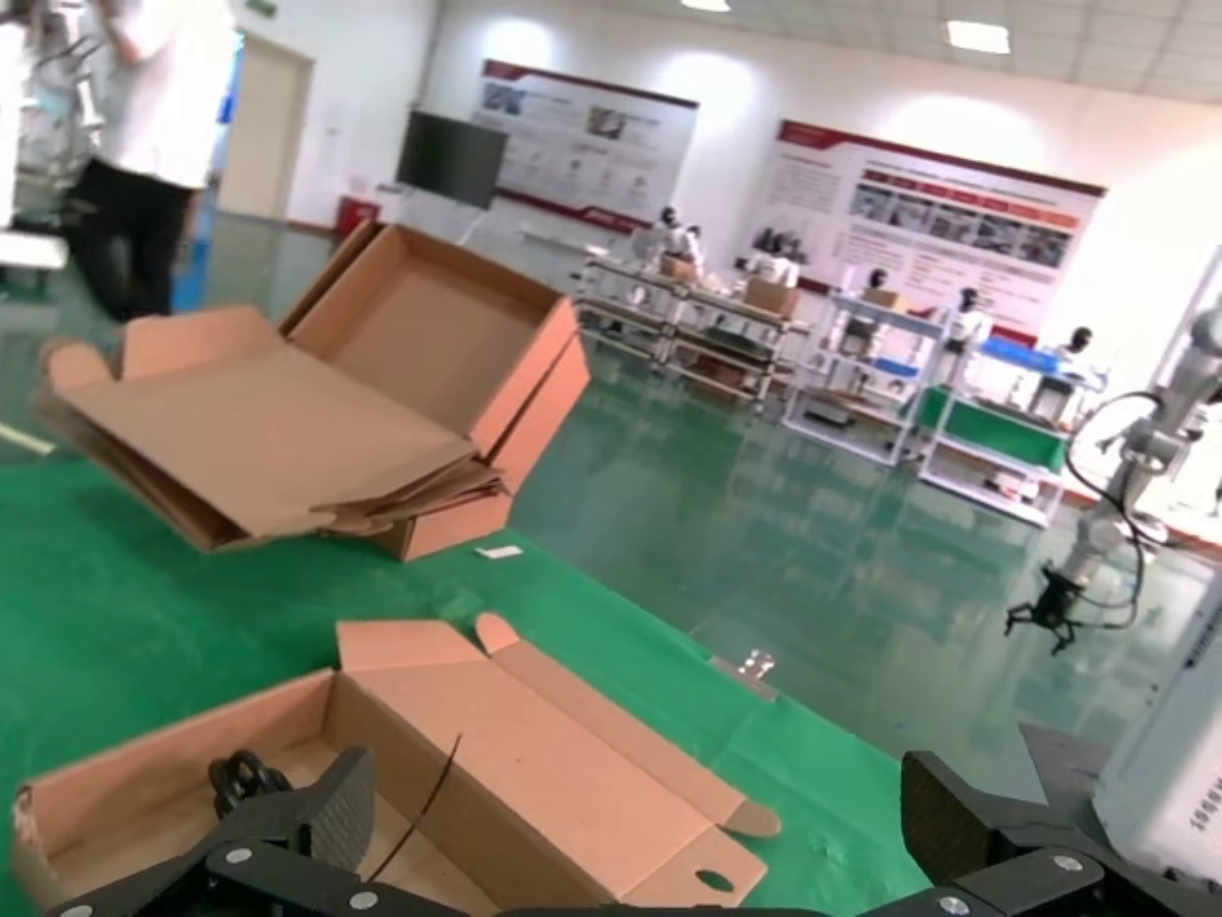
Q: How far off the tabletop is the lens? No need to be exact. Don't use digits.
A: thirty-seven centimetres
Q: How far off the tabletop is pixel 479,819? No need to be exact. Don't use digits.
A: three centimetres
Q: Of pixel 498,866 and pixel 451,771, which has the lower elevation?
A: pixel 498,866
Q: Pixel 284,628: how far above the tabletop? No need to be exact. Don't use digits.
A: zero centimetres
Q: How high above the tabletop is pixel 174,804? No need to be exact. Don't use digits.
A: zero centimetres
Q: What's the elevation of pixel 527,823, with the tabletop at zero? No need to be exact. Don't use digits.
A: five centimetres
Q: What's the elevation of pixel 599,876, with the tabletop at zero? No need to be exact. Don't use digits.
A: five centimetres
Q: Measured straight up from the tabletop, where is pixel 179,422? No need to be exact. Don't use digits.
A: thirteen centimetres
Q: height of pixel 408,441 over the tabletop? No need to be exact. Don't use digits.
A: fourteen centimetres
